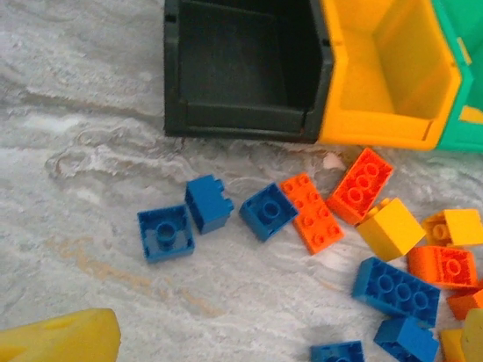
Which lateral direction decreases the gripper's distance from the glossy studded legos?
Right.

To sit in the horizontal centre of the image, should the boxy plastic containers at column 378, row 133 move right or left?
Left.

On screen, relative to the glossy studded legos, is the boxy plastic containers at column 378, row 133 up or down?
Up.

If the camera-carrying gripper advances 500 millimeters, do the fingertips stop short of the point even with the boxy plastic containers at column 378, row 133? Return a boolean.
False

